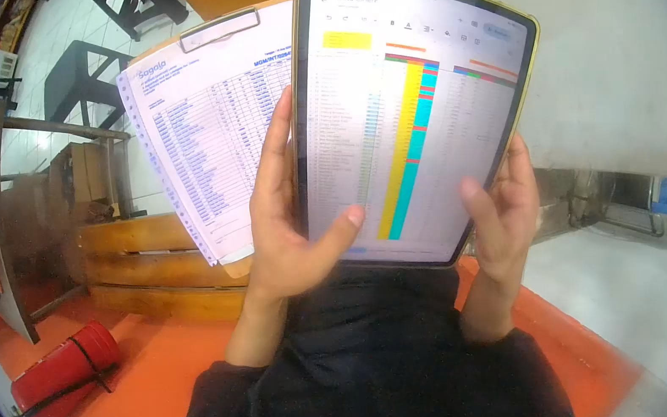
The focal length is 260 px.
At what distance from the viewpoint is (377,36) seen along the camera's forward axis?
0.435 ft

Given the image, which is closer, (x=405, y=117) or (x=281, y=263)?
(x=405, y=117)

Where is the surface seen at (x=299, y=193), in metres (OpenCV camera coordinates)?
(-0.027, -0.012, 0.209)

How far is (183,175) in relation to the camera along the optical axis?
0.28 meters

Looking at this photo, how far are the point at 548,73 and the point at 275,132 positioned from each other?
25.68 inches

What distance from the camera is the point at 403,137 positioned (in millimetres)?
175

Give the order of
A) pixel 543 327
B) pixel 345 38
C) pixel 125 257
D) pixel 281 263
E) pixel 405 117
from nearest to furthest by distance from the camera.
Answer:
pixel 345 38 < pixel 405 117 < pixel 281 263 < pixel 543 327 < pixel 125 257

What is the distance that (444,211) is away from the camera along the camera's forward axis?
0.21 meters

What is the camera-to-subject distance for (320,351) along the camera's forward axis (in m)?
0.29

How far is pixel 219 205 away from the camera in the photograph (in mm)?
314

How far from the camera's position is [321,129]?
0.17 m

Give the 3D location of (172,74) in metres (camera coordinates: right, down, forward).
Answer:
(-0.183, -0.149, 0.223)

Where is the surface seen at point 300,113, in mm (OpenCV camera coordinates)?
(-23, -64, 167)

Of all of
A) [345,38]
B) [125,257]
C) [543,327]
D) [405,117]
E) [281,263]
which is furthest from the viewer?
[125,257]

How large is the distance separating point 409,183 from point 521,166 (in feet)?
0.32

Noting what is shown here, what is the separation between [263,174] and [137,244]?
0.67 meters

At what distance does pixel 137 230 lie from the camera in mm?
574

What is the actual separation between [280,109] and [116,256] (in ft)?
2.62

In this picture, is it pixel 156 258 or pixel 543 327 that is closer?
pixel 543 327

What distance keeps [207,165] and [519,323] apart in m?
0.72

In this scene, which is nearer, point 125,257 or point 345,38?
point 345,38

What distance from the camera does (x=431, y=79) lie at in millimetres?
146

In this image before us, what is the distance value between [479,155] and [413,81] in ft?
0.26
